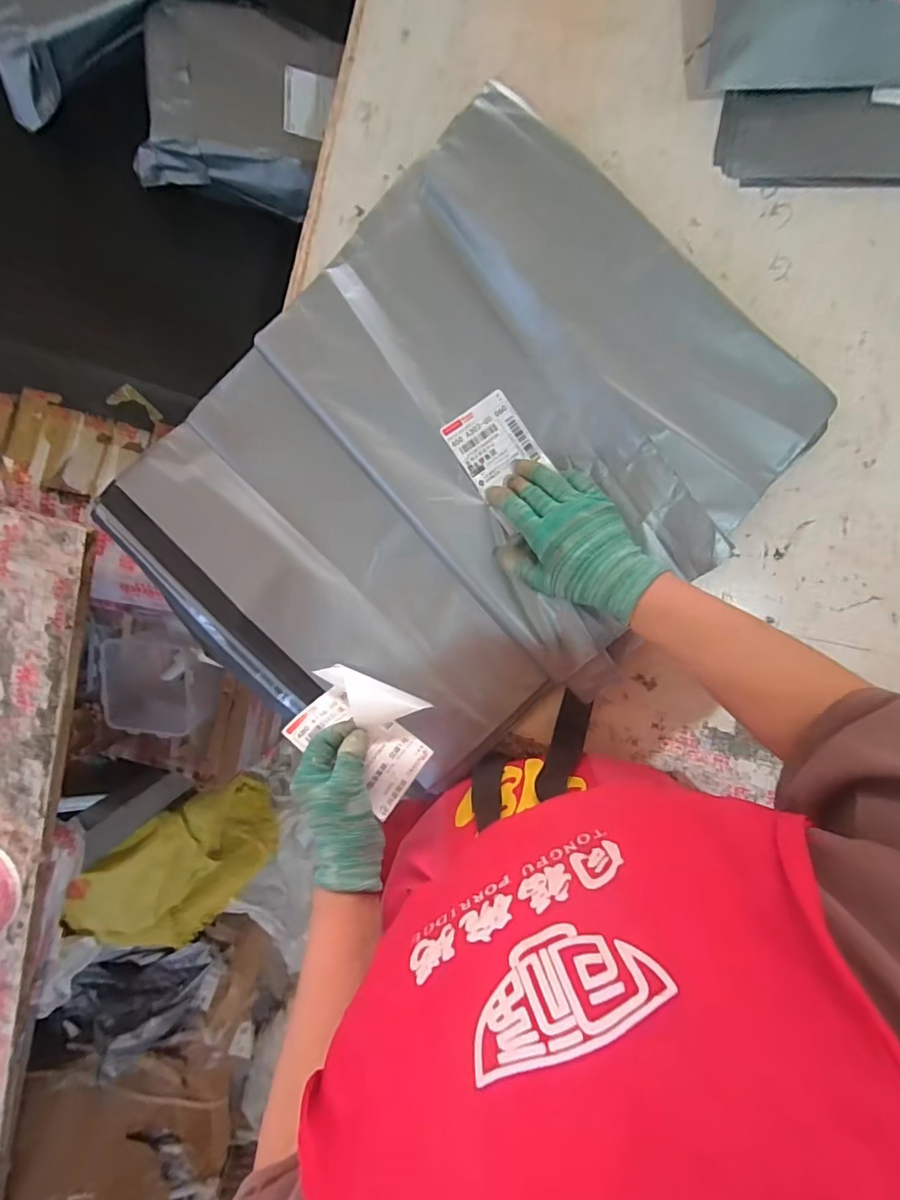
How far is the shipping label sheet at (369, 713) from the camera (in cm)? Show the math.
Edges: (314, 673), (432, 755)
Physical span ≈ 14.1 cm
Span in the image = √((432 - 314)² + (755 - 673)²) = 144 px
Focal length ≈ 500 px
Distance = focal length · physical span / span in the image = 500 · 14.1 / 144 = 49.0 cm
